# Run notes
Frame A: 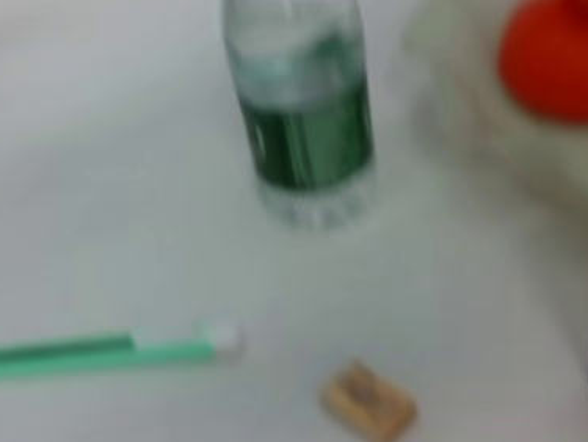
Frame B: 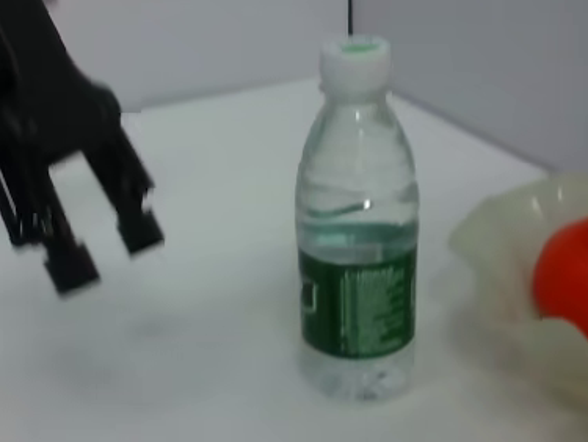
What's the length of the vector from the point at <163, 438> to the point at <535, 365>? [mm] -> about 196 mm
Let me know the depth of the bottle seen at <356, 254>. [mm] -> about 445 mm
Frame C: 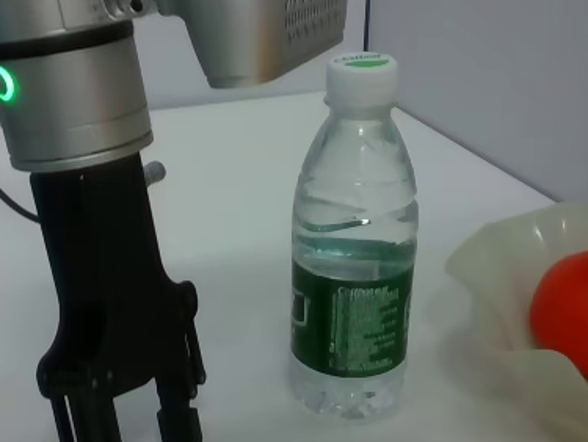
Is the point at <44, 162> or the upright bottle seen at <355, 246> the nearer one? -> the point at <44, 162>
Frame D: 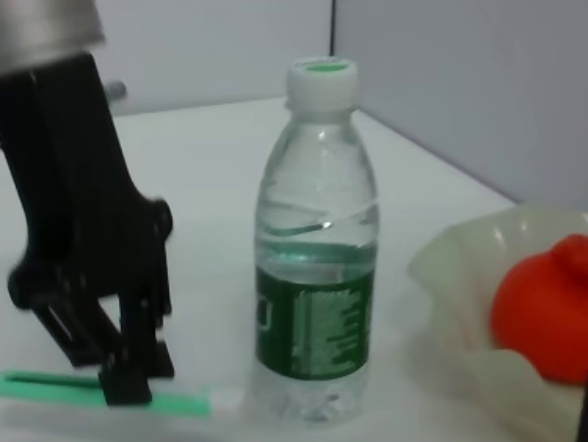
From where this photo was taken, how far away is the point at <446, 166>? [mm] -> about 814 mm
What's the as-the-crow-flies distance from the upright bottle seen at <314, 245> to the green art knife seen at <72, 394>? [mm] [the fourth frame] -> about 129 mm
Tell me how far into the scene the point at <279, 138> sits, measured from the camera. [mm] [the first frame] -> about 417 mm
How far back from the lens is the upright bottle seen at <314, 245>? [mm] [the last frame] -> about 436 mm
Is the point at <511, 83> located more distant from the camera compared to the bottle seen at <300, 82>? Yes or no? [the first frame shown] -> yes
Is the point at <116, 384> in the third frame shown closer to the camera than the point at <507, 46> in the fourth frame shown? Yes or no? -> yes
